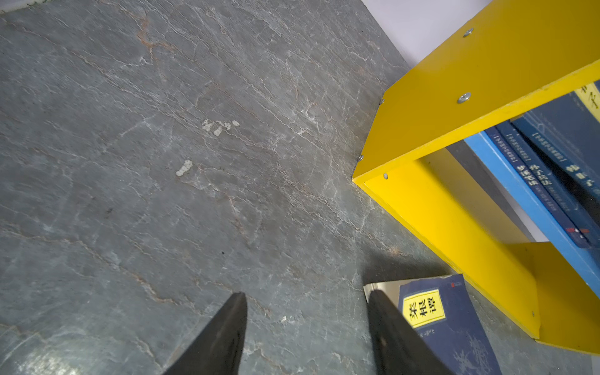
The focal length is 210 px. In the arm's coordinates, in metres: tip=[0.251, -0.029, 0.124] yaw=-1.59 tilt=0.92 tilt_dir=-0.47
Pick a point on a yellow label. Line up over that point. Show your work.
Yellow label: pixel (422, 306)
Going straight down, the gripper lands at: (237, 285)
Error right in the image: about 0.202 m
Error up in the image: about -0.028 m
Image right, in the arm's axes = (cos(yaw), sin(yaw)) = (cos(-1.59), sin(-1.59)) = (-0.019, -1.000)
Image up, in the arm's axes = (-sin(yaw), cos(yaw)) = (1.000, -0.019)
Move = error right * image right + error up * image up = 0.202 * (-0.019, -1.000) + (-0.028) * (1.000, -0.019) = (-0.032, -0.201) m
Goal = tip + move = (0.251, -0.029) + (-0.032, -0.201) = (0.219, -0.230) m
Length of the move = sqrt((-0.032)^2 + (-0.201)^2) = 0.204 m
Lined up before the move (within 0.02 m)? 0.204 >= 0.02, so no
